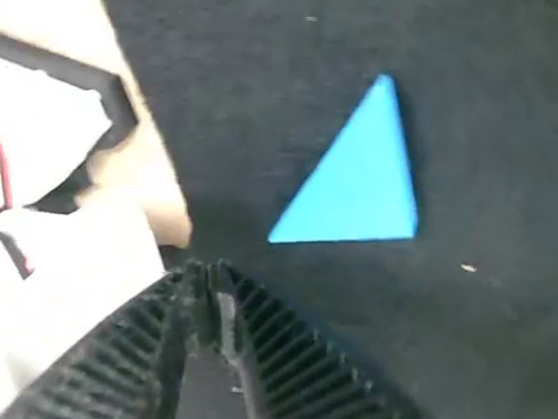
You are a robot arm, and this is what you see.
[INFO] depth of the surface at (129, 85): 16 cm.
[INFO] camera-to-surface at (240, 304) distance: 12 cm.
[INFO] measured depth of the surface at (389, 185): 14 cm.
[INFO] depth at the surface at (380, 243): 16 cm.
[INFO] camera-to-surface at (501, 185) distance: 13 cm.
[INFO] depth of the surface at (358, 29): 13 cm.
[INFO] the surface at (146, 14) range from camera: 14 cm.
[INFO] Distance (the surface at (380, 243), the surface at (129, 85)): 8 cm.
